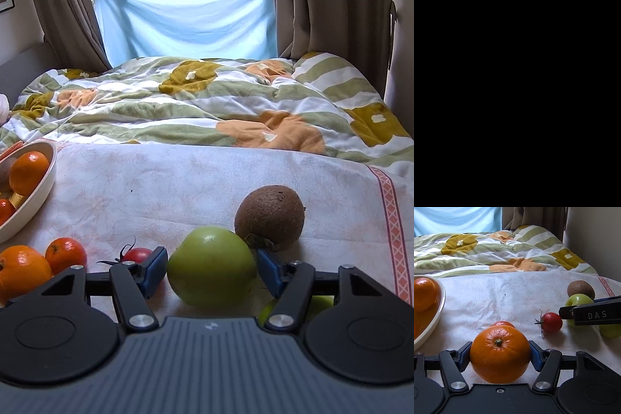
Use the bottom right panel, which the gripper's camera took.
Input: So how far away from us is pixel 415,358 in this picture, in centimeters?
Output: 7.6 cm
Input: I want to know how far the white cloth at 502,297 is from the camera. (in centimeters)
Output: 25.9 cm
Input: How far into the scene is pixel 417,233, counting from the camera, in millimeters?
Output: 1065 mm
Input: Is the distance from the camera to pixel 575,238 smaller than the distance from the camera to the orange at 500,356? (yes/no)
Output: no
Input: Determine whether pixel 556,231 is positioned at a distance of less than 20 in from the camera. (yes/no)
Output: no
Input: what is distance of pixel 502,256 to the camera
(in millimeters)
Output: 734 mm
